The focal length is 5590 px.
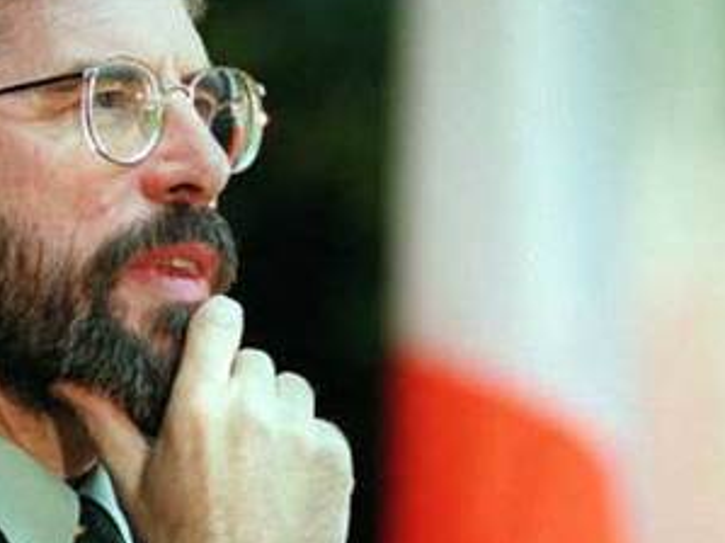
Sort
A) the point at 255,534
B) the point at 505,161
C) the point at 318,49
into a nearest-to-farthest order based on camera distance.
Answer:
1. the point at 255,534
2. the point at 505,161
3. the point at 318,49

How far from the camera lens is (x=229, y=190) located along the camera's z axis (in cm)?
978

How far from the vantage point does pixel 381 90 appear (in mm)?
10042

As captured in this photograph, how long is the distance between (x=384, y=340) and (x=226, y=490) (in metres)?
5.23

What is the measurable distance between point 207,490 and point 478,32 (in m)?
3.05

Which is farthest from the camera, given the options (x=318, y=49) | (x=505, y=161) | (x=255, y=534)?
(x=318, y=49)

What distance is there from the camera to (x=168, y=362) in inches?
195

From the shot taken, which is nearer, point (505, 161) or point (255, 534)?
point (255, 534)

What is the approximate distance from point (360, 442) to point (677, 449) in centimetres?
242

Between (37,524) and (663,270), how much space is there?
9.17 ft

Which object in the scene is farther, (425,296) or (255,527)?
(425,296)

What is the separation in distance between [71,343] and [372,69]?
16.9 ft

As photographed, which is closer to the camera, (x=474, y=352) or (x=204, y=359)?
(x=204, y=359)

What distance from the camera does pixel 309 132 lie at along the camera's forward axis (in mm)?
10008

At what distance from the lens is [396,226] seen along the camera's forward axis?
28.3ft

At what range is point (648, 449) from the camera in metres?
7.66

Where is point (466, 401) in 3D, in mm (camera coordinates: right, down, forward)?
(141, 176, 7592)

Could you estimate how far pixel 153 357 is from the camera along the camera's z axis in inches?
194

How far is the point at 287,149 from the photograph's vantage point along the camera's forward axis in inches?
393

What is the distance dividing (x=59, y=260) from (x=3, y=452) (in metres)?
0.18

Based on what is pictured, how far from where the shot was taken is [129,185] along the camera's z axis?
4992 mm

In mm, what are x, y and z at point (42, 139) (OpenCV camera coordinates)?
(-289, -119, 5037)

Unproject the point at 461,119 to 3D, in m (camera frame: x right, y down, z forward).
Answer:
(0.14, -0.21, 7.64)
